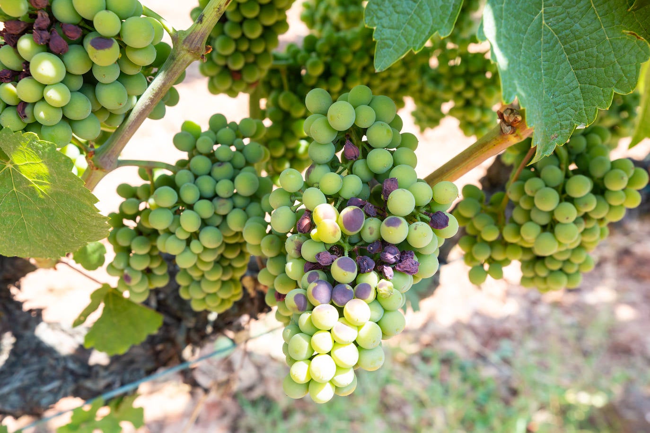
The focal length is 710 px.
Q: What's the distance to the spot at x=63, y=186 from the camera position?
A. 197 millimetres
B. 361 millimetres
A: B
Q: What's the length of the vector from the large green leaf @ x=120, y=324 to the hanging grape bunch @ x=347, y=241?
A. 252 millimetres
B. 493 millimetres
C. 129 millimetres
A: A
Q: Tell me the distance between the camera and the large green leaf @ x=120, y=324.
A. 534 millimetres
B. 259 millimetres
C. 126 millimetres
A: A
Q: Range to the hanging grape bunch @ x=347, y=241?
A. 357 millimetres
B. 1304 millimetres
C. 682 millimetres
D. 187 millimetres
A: A
